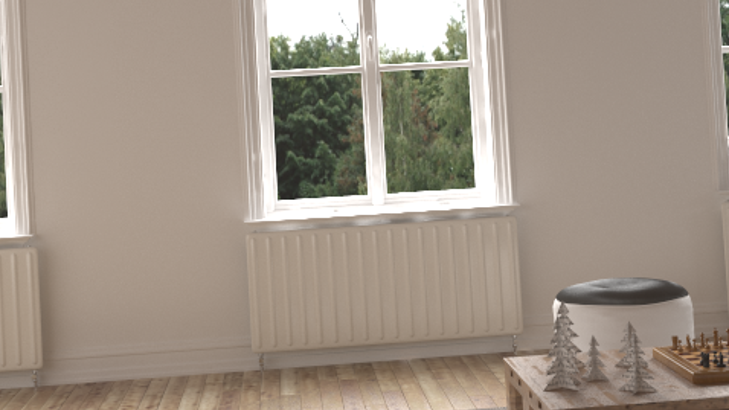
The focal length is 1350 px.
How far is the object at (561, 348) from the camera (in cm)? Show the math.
Edge pixels: (563, 306), (563, 390)
Actual size ~ 24.6 cm
Apparent size = 390 - 306 = 84 px
Depth = focal length * actual size / apparent size = 1350 * 24.6 / 84 = 395.4 cm
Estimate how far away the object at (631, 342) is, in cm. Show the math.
Edge pixels: (632, 323), (622, 368)
Actual size ~ 14.3 cm
Apparent size = sqrt((632 - 622)**2 + (368 - 323)**2) = 46 px
Depth = focal length * actual size / apparent size = 1350 * 14.3 / 46 = 419.7 cm
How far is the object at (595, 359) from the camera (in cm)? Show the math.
Edge pixels: (590, 338), (603, 381)
Actual size ~ 13.3 cm
Apparent size = sqrt((603 - 590)**2 + (381 - 338)**2) = 45 px
Depth = focal length * actual size / apparent size = 1350 * 13.3 / 45 = 399.0 cm
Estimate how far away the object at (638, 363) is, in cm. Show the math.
Edge pixels: (626, 326), (646, 393)
Actual size ~ 20.0 cm
Apparent size = sqrt((646 - 626)**2 + (393 - 326)**2) = 70 px
Depth = focal length * actual size / apparent size = 1350 * 20.0 / 70 = 385.7 cm
